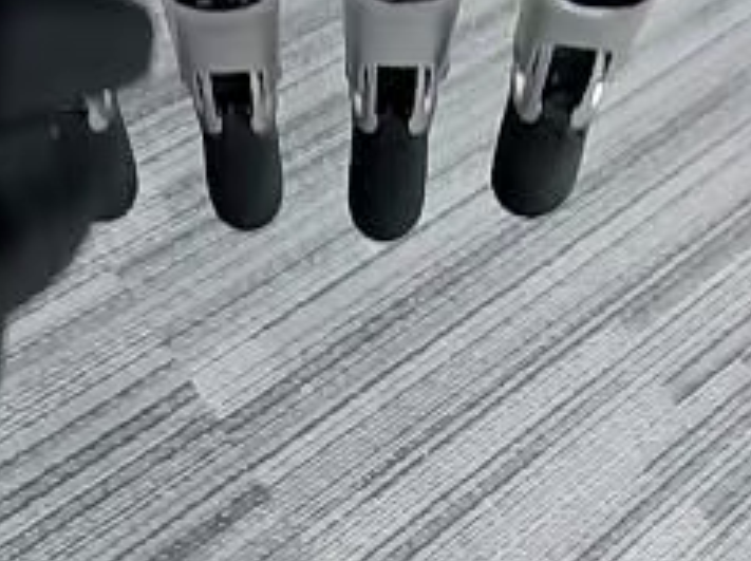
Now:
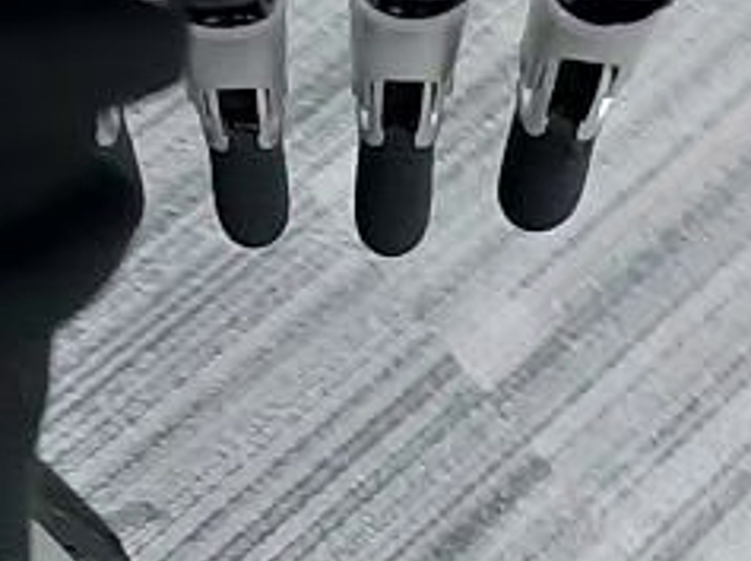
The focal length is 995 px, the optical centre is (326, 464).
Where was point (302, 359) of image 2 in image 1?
[47, 368]
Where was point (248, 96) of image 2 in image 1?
on the gripper
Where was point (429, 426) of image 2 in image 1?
[161, 445]
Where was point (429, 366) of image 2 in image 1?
[168, 389]
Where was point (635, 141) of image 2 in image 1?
hidden
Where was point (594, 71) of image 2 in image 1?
on the gripper
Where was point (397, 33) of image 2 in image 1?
on the gripper
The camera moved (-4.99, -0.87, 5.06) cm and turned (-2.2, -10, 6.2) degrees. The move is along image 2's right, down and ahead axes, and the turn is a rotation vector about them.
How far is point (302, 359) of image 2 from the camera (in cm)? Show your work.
Match in image 1: (47, 368)
Lens distortion: small
Corrected for the turn = (47, 368) rotated by (2.2, 10, -6.2) degrees = (216, 354)
Shift in x = 216 - 302 = -86 px
Pixels from centre = 216 - 326 = -110 px
Depth = (focal length * move right - pixels from centre * move ahead) / shift = (995 * (-4.99) - (-110) * 5.06) / (-86) = (-4965.05 - (-556.6)) / (-86) = -4408.45 / (-86) = 51.3 cm
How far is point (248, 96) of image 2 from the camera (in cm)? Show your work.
Match in image 1: it moves with the camera, so can't triangulate
Depth by eye: about 15.5 cm
